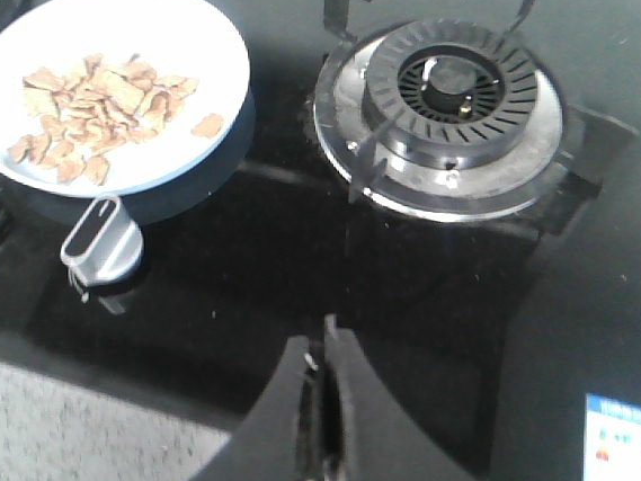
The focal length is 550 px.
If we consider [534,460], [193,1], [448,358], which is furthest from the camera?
[193,1]

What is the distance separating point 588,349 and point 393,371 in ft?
0.35

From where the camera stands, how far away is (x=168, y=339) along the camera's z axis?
304 mm

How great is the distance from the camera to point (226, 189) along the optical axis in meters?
0.35

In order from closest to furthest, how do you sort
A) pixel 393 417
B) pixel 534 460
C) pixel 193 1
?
pixel 393 417 < pixel 534 460 < pixel 193 1

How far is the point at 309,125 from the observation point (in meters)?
0.38

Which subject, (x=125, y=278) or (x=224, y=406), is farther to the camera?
(x=125, y=278)

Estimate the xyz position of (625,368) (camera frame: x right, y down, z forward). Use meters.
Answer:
(0.160, 0.067, 0.298)

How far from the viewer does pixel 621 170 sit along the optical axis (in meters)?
0.36

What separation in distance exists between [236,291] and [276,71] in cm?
17.5

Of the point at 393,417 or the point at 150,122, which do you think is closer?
the point at 393,417

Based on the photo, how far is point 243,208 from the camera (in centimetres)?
34.4

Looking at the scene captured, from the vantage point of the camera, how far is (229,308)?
0.31 metres

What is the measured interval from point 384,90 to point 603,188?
151mm

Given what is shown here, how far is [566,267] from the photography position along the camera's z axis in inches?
12.89

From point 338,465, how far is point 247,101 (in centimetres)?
33.2

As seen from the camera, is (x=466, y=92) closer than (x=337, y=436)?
No

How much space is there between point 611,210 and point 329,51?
0.728 feet

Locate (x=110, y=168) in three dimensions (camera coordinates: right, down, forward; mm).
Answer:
(-133, -46, 351)

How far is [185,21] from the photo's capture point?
1.329ft

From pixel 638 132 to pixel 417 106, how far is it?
6.06 inches

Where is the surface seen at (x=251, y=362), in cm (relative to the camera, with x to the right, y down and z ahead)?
(-3.7, 6.5, 29.8)

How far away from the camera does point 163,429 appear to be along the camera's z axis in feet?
0.94
